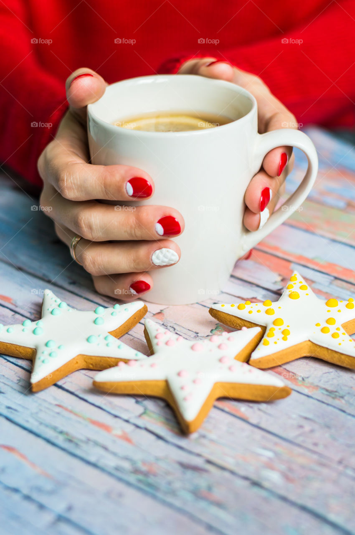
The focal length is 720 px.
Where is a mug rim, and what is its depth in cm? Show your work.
Pixel: (173, 133)
Edge pixels: (87, 113), (255, 101)
Size in the image = sqrt((255 - 87)^2 + (113 - 101)^2) = 168 px
Real size: about 7.9 cm
Distance = focal length * real size / size in the image = 720 * 7.9 / 168 = 33.9 cm
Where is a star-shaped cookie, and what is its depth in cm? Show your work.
Pixel: (193, 372)
Edge pixels: (95, 377), (276, 377)
Size in the image = 276 - 95 = 181 px
Real size: about 7.8 cm
Distance = focal length * real size / size in the image = 720 * 7.8 / 181 = 31.0 cm
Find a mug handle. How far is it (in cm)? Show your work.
Pixel: (300, 190)
Edge pixels: (244, 253), (297, 130)
Size in the image = sqrt((297 - 244)^2 + (253 - 130)^2) = 134 px
Real size: about 6.7 cm
Distance = focal length * real size / size in the image = 720 * 6.7 / 134 = 36.0 cm
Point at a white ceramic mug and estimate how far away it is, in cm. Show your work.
Pixel: (195, 172)
Edge pixels: (156, 76), (232, 268)
Size in the image = sqrt((232 - 156)^2 + (268 - 76)^2) = 206 px
Real size: about 10.2 cm
Distance = focal length * real size / size in the image = 720 * 10.2 / 206 = 35.7 cm
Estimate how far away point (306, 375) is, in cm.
32.5
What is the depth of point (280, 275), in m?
0.397
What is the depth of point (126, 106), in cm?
38.1
